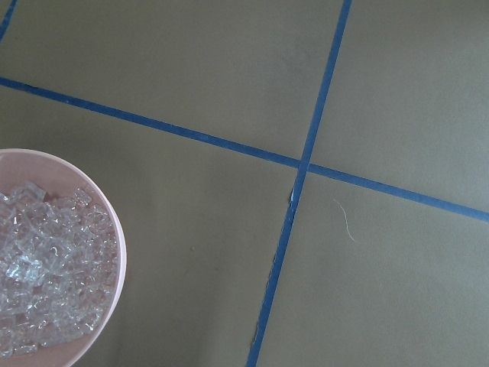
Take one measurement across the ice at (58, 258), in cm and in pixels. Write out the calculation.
Real size ≈ 14.0 cm
Opposite edges: (58, 198), (58, 343)
Size in the image = 343 - 198 = 145 px
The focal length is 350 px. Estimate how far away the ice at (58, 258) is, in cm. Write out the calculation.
Distance = focal length · real size / size in the image = 350 · 14.0 / 145 = 33.8 cm
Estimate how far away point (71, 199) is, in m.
0.357
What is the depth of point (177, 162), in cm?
40.6
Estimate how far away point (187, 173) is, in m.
0.404
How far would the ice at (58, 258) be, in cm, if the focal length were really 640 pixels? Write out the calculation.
Distance = focal length · real size / size in the image = 640 · 14.0 / 145 = 61.8 cm
